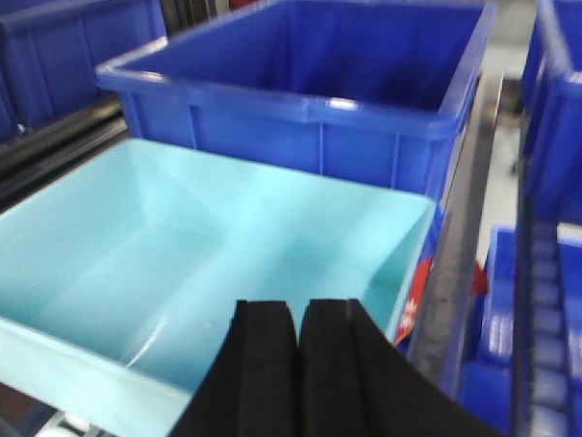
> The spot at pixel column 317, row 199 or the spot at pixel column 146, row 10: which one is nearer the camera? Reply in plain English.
The spot at pixel column 317, row 199, it seems.
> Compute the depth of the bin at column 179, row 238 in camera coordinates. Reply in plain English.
I'd say 50.6 cm.
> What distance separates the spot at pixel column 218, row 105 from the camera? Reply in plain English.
Around 45.2 cm.
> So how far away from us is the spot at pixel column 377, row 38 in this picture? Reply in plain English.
Depth: 81.9 cm.
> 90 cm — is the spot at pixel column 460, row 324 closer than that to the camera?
Yes.
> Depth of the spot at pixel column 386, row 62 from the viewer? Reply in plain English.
About 83.8 cm.
